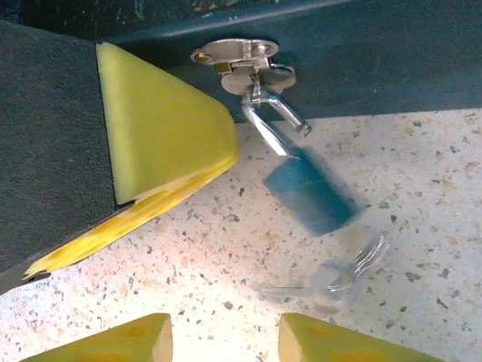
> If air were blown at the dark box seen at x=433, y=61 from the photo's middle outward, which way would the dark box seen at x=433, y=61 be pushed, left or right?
right
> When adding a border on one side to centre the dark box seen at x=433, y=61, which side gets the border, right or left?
right
